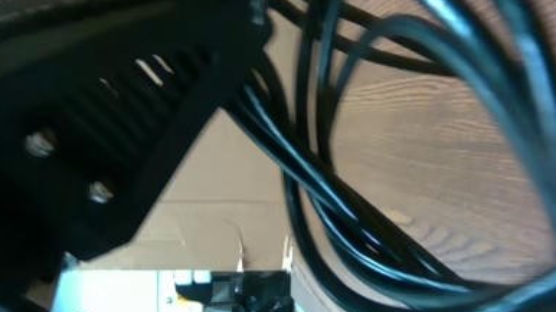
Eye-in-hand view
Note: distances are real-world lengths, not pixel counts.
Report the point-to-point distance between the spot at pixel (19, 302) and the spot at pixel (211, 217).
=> About 855 millimetres
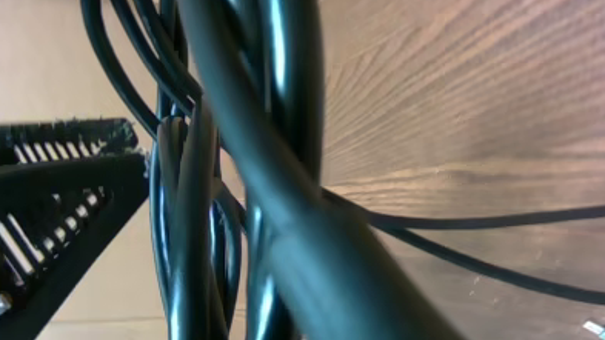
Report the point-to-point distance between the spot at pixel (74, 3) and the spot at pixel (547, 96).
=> About 868 millimetres
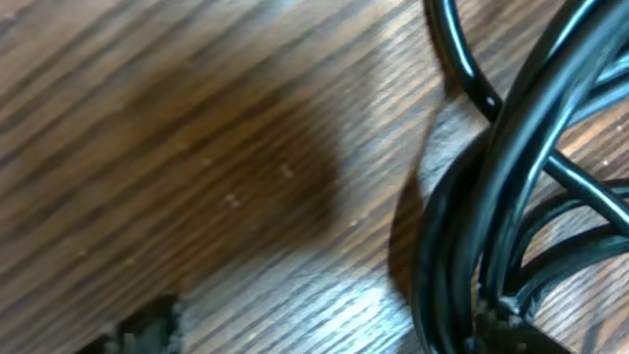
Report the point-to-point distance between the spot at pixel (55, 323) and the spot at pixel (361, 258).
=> About 67 millimetres
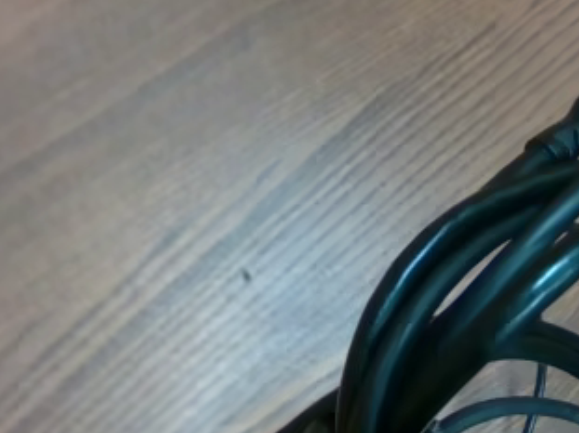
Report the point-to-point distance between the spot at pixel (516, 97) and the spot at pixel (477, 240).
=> About 359 millimetres
